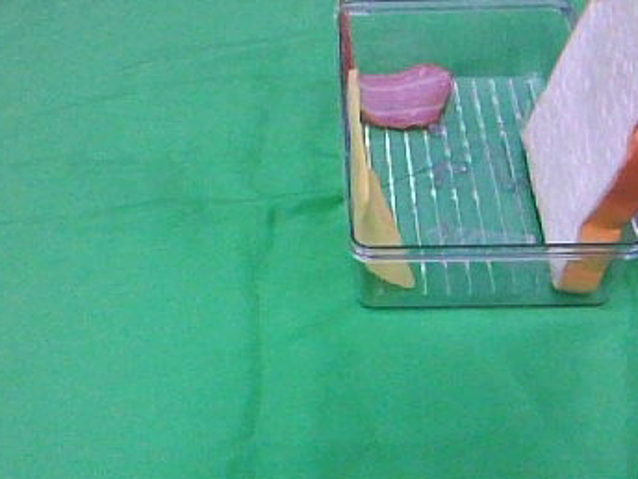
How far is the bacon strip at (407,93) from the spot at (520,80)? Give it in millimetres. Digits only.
72
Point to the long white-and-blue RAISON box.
No long white-and-blue RAISON box visible
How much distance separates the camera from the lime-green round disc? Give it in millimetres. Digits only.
Not in this picture
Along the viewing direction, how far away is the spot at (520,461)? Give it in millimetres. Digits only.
392
